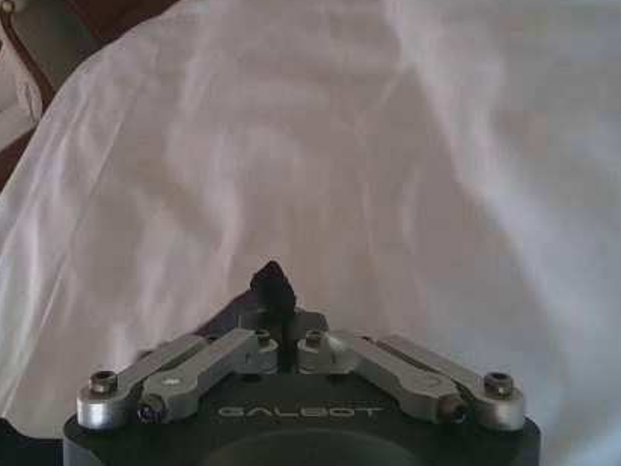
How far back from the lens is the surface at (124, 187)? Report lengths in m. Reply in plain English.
Seen from the camera, the surface at (124, 187) lies at a depth of 0.629 metres.
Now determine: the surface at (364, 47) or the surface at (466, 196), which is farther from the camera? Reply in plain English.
Looking at the surface at (364, 47) and the surface at (466, 196), the one further back is the surface at (364, 47).
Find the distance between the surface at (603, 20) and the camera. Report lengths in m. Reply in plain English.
The surface at (603, 20) is at a depth of 0.377 metres.
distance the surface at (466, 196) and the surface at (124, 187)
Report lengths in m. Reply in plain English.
The Euclidean distance from the surface at (466, 196) to the surface at (124, 187) measures 0.405 metres.
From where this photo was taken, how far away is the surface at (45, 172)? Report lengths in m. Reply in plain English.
From the viewpoint of this photo, the surface at (45, 172) is 0.880 metres away.
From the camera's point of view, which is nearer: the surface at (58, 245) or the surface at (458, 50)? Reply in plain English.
Of the surface at (58, 245) and the surface at (458, 50), nearest the camera position is the surface at (458, 50).
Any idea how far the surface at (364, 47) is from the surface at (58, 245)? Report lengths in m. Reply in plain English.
The estimated distance from the surface at (58, 245) to the surface at (364, 47) is 0.377 metres.
